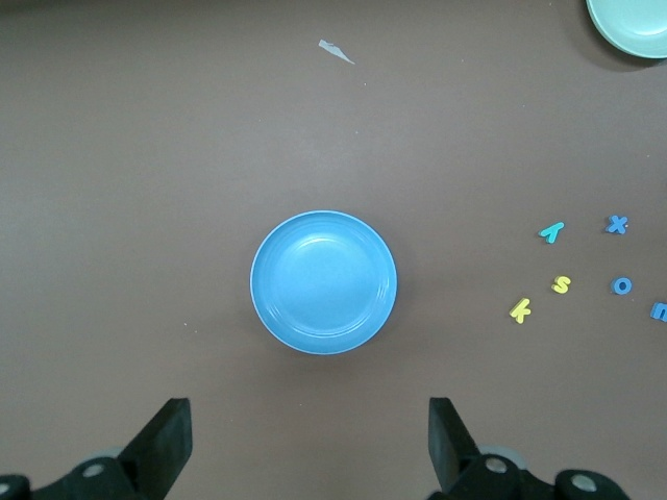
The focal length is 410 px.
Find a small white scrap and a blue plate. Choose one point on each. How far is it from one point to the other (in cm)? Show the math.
Small white scrap: at (329, 47), depth: about 53.7 cm
Blue plate: at (323, 275), depth: about 56.1 cm
Offset in the image plane: about 30.6 cm
Depth offset = 56.1 - 53.7 = 2.4 cm
Total distance = sqrt(offset in the image plane^2 + depth offset^2) = sqrt(30.6^2 + 2.4^2) = 30.7 cm
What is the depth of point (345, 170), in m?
0.554
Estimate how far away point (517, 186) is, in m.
0.560
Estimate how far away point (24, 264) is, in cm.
56.0
